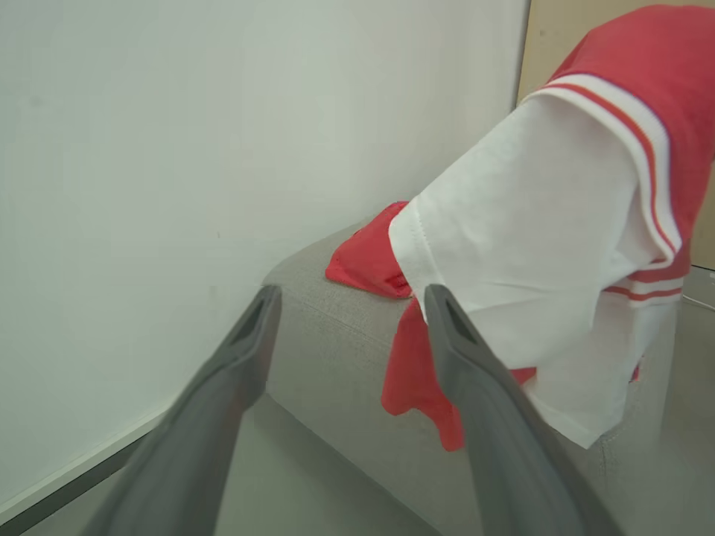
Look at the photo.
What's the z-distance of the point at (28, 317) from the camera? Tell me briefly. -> The depth at the point at (28, 317) is 45.7 cm.
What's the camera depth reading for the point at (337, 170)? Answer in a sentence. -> As far as I can tell, the point at (337, 170) is 81.2 cm from the camera.
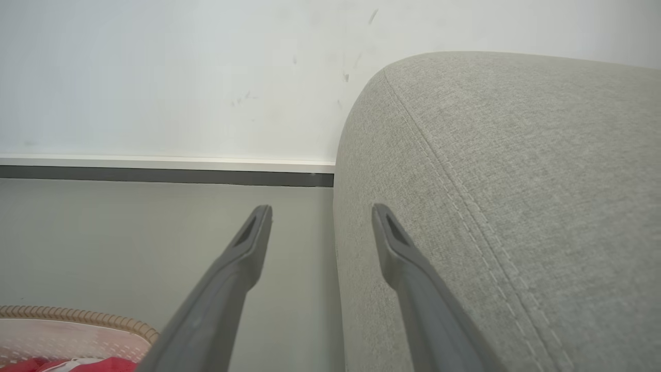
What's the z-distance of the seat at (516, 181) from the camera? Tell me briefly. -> The depth at the seat at (516, 181) is 11.6 cm.
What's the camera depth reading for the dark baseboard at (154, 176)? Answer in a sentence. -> As far as I can tell, the dark baseboard at (154, 176) is 56.3 cm from the camera.
